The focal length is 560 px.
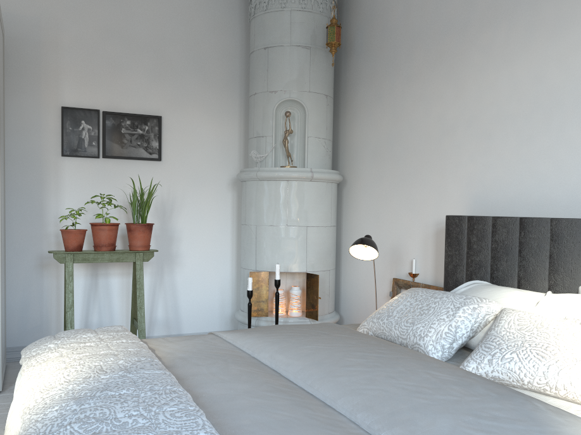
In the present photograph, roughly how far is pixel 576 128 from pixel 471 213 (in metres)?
0.73

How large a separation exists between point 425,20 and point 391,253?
4.80ft

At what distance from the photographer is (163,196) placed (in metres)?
4.22

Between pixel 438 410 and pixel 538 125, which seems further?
pixel 538 125

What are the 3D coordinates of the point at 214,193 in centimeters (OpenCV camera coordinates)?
(-59, -18, 439)

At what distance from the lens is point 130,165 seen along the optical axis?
4117mm

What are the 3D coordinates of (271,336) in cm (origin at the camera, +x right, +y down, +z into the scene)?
(-7, 44, 204)

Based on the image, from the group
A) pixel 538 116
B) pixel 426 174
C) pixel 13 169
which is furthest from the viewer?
pixel 13 169

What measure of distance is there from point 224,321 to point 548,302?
286 cm

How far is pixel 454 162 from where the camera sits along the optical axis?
316 cm

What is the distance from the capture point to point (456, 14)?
3.17m

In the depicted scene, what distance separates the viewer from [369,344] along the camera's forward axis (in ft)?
6.11

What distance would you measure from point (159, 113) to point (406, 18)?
187 centimetres

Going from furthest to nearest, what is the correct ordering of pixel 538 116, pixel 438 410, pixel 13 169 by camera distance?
1. pixel 13 169
2. pixel 538 116
3. pixel 438 410

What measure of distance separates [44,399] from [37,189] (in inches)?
111

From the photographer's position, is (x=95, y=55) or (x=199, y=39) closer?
(x=95, y=55)

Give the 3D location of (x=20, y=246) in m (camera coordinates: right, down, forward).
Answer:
(-1.84, 0.20, 3.83)

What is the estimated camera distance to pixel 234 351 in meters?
2.03

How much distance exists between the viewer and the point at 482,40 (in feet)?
9.78

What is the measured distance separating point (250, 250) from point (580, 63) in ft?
7.68

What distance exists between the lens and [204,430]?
115 cm

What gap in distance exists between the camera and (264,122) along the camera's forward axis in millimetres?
3939

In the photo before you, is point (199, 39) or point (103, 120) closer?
point (103, 120)
